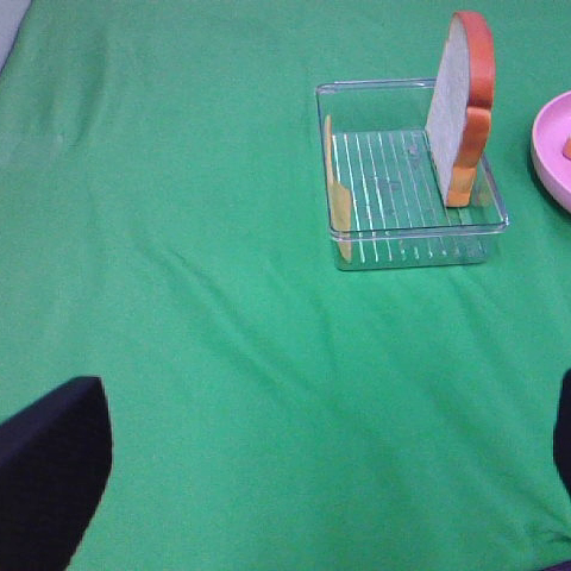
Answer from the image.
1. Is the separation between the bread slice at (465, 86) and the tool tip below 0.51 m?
Yes.
